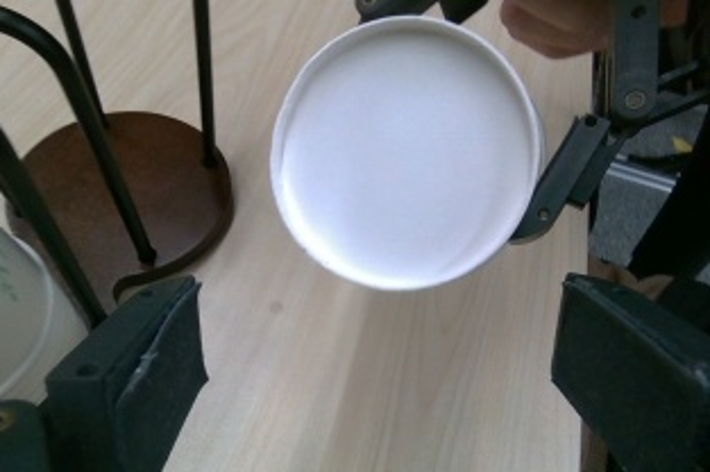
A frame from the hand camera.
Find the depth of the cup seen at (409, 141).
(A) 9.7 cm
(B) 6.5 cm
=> (A)
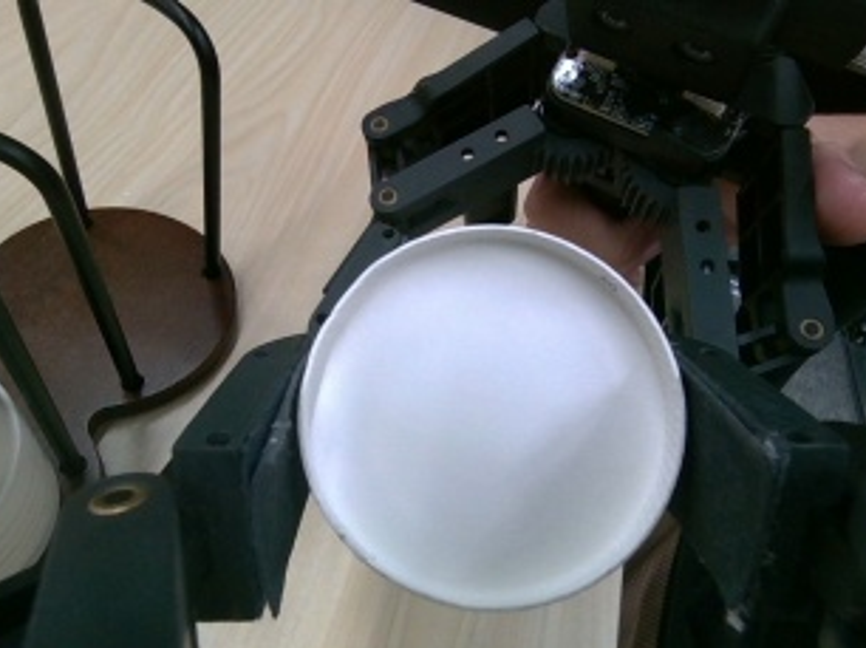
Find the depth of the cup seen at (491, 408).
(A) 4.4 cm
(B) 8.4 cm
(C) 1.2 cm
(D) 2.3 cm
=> (B)
